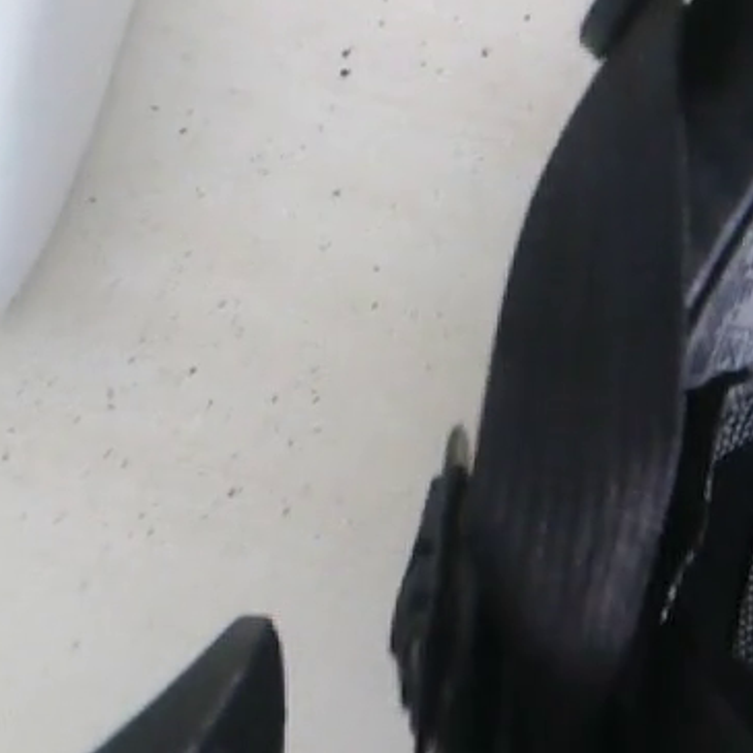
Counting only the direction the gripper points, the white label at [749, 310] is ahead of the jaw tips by 0.103 meters.
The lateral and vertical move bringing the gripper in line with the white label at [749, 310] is 0.058 meters to the right and 0.019 meters up.
